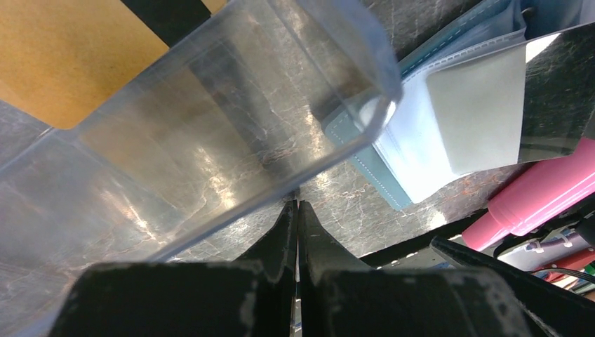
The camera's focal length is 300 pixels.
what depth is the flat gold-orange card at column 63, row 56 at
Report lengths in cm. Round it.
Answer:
6
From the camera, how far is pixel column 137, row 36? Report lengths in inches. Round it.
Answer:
3
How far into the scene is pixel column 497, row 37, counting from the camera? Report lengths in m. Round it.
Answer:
0.10
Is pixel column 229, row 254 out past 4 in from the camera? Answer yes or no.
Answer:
yes
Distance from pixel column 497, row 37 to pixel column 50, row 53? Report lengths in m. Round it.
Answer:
0.13
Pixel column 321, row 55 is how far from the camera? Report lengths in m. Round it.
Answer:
0.10
